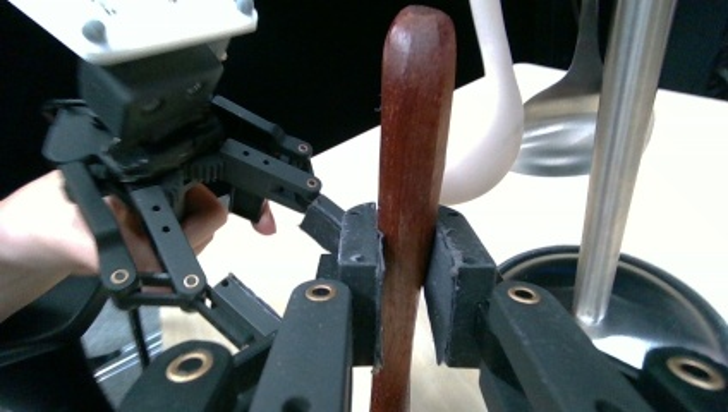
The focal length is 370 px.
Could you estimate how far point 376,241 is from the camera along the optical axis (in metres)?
0.086

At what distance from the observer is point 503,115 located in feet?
0.617

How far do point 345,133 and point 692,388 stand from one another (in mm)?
1247

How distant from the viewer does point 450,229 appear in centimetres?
8.8

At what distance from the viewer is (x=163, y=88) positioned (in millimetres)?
146

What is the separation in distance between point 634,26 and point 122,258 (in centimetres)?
19.6

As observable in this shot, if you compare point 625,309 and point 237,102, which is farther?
point 237,102

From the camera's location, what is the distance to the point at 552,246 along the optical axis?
0.948 ft

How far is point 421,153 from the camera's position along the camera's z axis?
0.080 metres

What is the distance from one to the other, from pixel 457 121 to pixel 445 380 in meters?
0.350

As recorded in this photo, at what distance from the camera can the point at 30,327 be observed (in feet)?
0.997

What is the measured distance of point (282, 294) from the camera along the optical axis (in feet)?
1.081

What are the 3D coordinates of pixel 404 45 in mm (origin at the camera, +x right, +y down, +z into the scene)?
(8, -32, 73)

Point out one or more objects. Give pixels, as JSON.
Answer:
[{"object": "metal ladle", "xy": [567, 129]}]

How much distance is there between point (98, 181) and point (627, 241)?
34.0cm

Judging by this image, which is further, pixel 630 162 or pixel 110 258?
pixel 630 162

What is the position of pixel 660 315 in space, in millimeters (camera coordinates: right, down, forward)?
(184, 68, 229)

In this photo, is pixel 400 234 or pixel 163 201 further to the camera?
pixel 163 201
